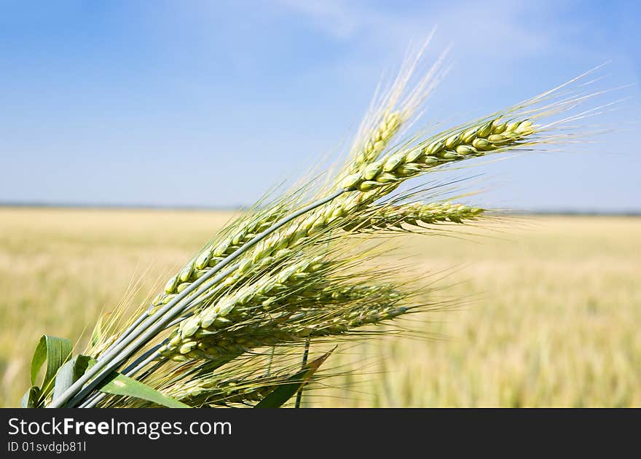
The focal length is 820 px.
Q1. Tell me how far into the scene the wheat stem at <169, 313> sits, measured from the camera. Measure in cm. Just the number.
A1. 37.8

